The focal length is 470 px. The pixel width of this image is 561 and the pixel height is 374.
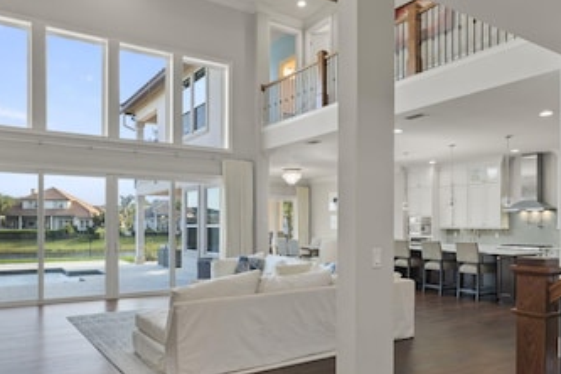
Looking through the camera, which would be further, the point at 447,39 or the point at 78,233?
the point at 78,233

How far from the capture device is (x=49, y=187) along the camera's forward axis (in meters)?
7.28

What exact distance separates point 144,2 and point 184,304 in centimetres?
645

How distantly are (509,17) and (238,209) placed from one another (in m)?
5.96

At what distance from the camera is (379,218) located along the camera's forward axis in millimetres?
2762

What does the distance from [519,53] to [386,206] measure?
323cm

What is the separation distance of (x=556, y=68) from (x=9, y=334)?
6.29 meters

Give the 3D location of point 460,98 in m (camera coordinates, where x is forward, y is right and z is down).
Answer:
(5.59, 2.04, -0.98)

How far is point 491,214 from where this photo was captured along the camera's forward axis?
9.75m

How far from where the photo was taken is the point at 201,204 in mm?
8973

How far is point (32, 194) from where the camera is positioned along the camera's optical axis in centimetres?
713

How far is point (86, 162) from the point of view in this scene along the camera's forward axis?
7516mm

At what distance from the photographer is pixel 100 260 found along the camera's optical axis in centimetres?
763

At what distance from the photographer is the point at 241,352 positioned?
3877 mm

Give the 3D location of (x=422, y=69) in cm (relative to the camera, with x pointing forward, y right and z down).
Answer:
(615, 175, -144)

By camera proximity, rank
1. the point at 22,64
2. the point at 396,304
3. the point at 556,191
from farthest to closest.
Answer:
the point at 556,191, the point at 22,64, the point at 396,304

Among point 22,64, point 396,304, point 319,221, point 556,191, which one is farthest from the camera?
point 319,221

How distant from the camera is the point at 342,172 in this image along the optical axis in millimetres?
2760

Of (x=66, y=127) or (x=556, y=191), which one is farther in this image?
(x=556, y=191)

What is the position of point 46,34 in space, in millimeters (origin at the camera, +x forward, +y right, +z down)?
(7403, -3699, -2366)

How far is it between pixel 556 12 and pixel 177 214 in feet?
21.6

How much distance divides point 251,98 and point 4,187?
184 inches
